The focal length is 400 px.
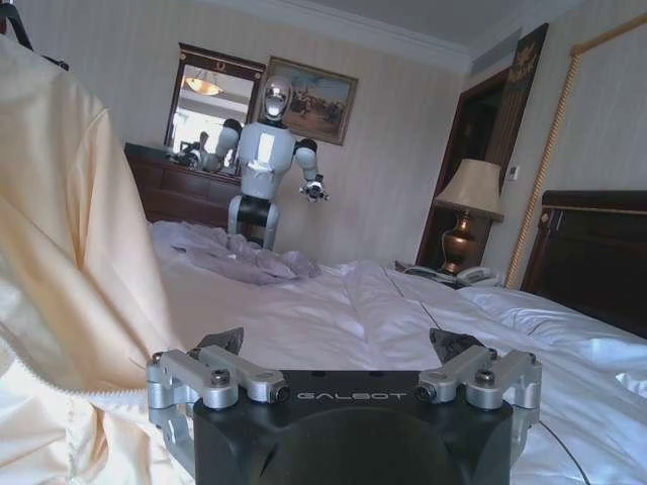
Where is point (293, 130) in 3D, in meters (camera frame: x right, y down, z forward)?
(-0.230, -1.046, 3.617)

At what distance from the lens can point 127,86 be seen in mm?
3458

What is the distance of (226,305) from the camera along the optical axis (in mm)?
866

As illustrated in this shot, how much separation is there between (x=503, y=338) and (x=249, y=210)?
1.548m

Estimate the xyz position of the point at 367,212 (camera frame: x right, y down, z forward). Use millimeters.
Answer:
(460, -309, 3766)

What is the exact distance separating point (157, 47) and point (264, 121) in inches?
81.69

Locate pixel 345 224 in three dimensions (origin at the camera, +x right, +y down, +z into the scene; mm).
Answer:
(249, -194, 3770)

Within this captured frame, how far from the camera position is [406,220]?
379.6 centimetres

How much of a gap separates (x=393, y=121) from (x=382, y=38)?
0.737 m

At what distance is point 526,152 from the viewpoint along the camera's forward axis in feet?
7.842

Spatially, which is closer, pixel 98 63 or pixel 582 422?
pixel 582 422

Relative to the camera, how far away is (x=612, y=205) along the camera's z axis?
1.592 meters

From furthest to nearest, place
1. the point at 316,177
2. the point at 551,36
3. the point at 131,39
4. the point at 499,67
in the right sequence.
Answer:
the point at 131,39 → the point at 499,67 → the point at 551,36 → the point at 316,177

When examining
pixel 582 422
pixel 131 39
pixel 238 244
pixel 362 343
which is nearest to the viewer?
pixel 582 422

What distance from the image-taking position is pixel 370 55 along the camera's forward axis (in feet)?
11.702

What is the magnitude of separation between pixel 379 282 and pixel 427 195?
104.79 inches

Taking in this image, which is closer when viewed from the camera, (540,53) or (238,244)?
(238,244)

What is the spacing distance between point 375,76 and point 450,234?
185.9cm

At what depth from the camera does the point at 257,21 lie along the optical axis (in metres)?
3.461

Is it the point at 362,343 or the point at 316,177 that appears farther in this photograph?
the point at 316,177

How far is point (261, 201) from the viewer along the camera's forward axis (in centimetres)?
214.9

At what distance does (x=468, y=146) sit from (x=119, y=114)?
3138mm

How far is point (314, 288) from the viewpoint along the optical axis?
1233mm
